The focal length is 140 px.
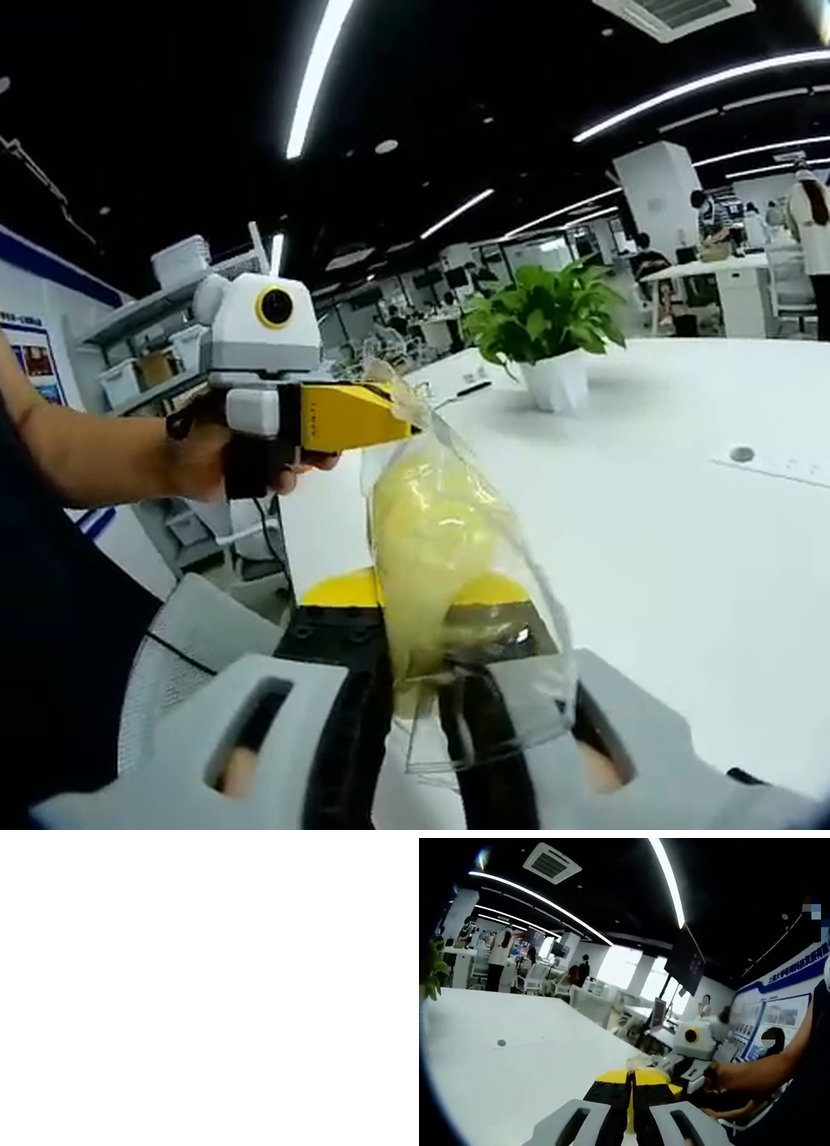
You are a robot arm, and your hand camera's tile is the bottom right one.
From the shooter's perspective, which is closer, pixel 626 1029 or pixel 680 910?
pixel 680 910

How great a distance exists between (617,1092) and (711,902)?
246.0 centimetres

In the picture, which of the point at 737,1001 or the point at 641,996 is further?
the point at 641,996

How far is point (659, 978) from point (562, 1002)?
391.8cm

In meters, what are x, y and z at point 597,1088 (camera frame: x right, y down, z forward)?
(-0.021, 0.053, 0.072)

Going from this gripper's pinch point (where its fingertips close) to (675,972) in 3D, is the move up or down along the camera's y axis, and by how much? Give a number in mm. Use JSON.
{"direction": "up", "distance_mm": 249}

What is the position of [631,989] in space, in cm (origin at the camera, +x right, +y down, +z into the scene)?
(-1.0, -55.2, 485.5)

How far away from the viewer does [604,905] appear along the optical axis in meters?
2.71

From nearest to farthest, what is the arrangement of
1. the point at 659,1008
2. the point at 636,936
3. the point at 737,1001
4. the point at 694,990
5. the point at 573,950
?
the point at 659,1008, the point at 694,990, the point at 737,1001, the point at 636,936, the point at 573,950

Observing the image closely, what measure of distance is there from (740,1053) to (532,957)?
163.59 inches

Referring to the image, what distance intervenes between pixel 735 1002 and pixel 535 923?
7.88 metres

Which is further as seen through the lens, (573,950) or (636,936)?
(573,950)

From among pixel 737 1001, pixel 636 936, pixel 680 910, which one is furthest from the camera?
pixel 636 936

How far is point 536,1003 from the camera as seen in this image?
0.78 m

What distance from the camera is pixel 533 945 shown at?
89.31 inches

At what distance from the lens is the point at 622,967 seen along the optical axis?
502.5 centimetres

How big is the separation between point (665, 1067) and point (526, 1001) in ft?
3.05

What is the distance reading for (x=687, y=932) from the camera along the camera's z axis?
718 mm

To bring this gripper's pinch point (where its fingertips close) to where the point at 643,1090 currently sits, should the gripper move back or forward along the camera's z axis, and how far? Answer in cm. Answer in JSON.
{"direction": "back", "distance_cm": 5.3}

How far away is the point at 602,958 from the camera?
5.30 metres

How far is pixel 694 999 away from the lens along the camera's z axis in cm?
394.1

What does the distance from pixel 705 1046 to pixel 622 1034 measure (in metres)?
2.19

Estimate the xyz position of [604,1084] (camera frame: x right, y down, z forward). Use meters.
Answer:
(-0.018, 0.053, 0.077)

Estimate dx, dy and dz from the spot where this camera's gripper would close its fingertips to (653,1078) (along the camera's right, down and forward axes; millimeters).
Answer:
(19, 3, -37)

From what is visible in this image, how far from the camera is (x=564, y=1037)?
591 mm

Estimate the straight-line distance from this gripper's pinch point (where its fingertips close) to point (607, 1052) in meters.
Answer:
0.57

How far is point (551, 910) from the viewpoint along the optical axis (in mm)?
3205
